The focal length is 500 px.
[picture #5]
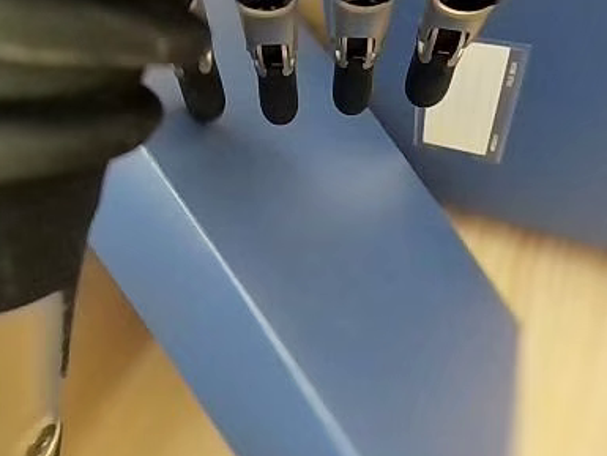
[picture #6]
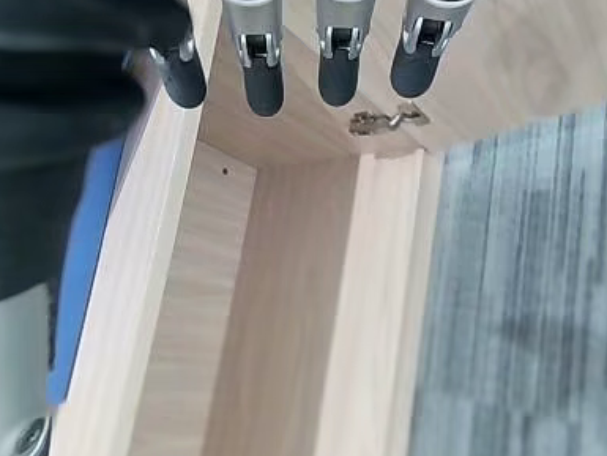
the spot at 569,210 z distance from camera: 62.4 centimeters
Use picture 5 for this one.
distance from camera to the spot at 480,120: 31.4 centimeters
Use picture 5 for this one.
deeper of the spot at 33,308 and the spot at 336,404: the spot at 336,404
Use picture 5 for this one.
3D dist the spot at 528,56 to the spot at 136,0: 26.5 centimeters
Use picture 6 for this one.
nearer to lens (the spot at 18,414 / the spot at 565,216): the spot at 18,414
